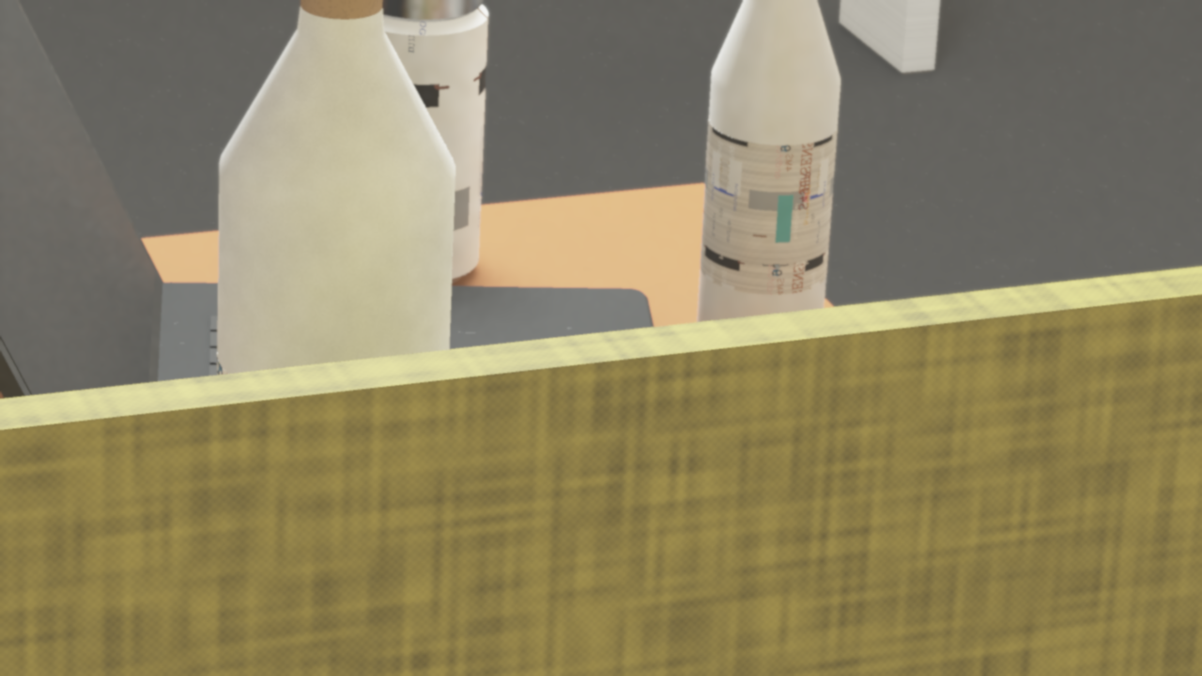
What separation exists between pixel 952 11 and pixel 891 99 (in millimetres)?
310

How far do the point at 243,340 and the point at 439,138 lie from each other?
10.5 centimetres

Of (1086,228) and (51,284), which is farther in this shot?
(1086,228)

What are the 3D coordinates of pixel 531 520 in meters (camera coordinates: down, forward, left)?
(0.054, 1.258, 0.021)

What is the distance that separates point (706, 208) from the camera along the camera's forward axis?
198.2 cm

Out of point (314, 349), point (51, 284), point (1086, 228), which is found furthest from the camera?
point (1086, 228)

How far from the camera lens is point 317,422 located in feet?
3.999

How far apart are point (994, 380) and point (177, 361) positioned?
2.356 feet

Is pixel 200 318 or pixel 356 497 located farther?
pixel 200 318

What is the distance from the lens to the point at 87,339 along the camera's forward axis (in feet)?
5.951

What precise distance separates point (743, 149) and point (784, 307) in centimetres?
8.1

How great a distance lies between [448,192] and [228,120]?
2849 mm

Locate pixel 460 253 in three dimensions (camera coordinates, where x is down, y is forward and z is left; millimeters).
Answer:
(-41, 2062, 69)

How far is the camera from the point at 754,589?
1297mm

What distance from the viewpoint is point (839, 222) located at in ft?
13.815

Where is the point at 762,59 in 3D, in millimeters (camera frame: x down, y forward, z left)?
(-128, 1937, -74)

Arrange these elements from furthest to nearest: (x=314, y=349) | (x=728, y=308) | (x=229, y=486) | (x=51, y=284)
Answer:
(x=728, y=308) → (x=51, y=284) → (x=314, y=349) → (x=229, y=486)

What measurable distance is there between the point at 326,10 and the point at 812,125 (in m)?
0.457

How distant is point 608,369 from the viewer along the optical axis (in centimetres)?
124.7

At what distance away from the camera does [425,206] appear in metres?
1.553

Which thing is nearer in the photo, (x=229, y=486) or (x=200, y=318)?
(x=229, y=486)

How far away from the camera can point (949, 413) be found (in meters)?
1.298

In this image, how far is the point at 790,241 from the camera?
6.454 ft
